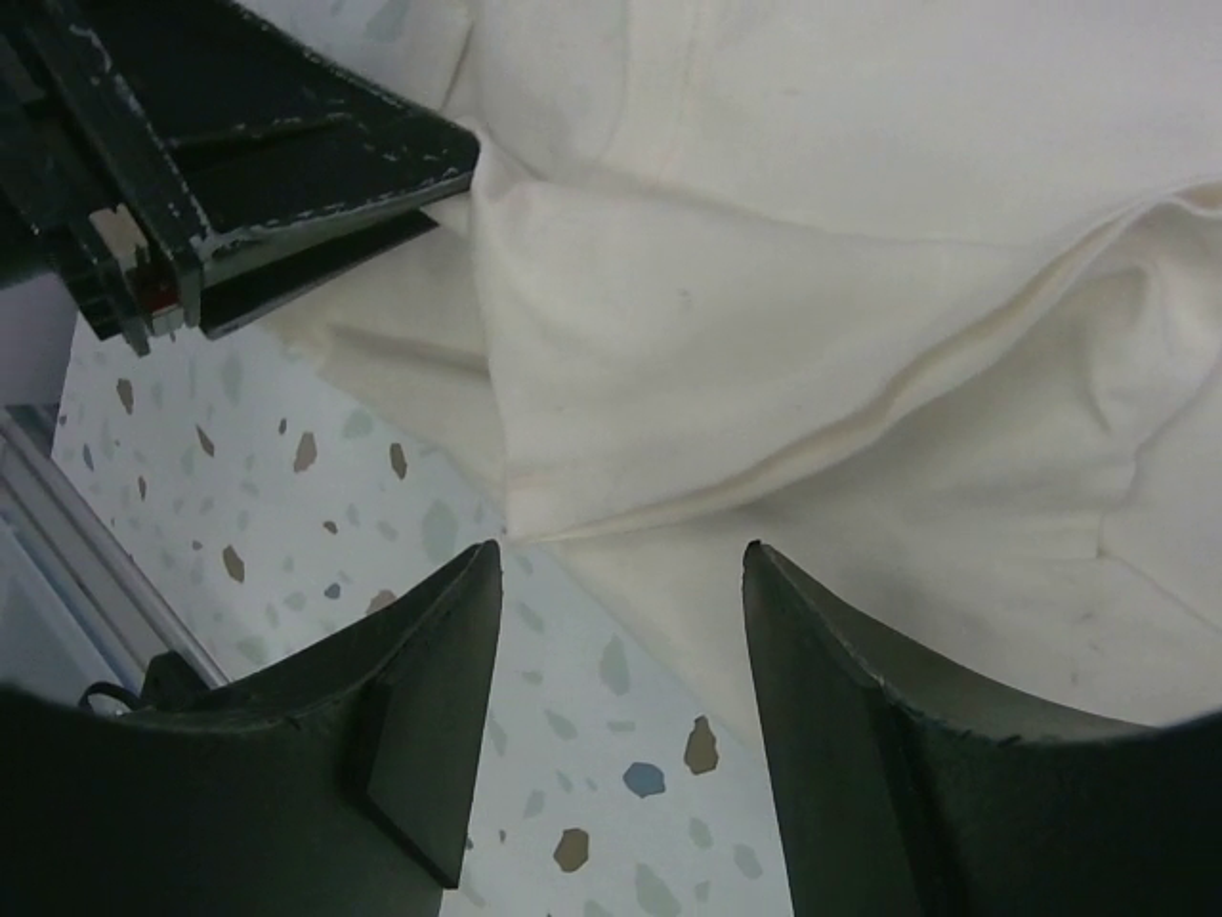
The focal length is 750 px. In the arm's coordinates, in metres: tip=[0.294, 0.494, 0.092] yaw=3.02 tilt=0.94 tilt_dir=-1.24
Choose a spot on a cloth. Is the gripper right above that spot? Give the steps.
Cloth: at (846, 285)
Spot straight below the gripper: (759, 519)
Error right in the image ≈ 0.026 m
Error up in the image ≈ 0.063 m
Image right, in the arm's axes = (cos(yaw), sin(yaw)) = (cos(3.02), sin(3.02)) = (-0.993, 0.121)
Image up, in the arm's axes = (-sin(yaw), cos(yaw)) = (-0.121, -0.993)
Move = error right × image right + error up × image up = 0.026 × (-0.993, 0.121) + 0.063 × (-0.121, -0.993) = (-0.033, -0.059) m
New position = tip + move = (0.294, 0.494) + (-0.033, -0.059) = (0.261, 0.435) m
Distance to move = √((-0.033)² + (-0.059)²) = 0.068 m
Lined up (within 0.02 m)? 0.068 ≥ 0.02, so no
